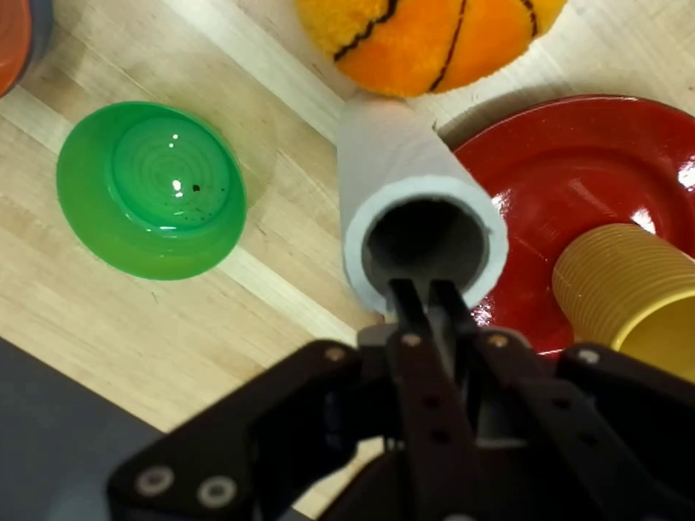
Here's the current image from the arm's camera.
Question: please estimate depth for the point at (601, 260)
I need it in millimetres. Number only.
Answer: 348

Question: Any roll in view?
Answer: yep

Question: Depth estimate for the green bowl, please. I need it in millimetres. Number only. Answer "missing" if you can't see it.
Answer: 368

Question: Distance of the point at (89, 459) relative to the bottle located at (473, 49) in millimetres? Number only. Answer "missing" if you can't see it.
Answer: missing

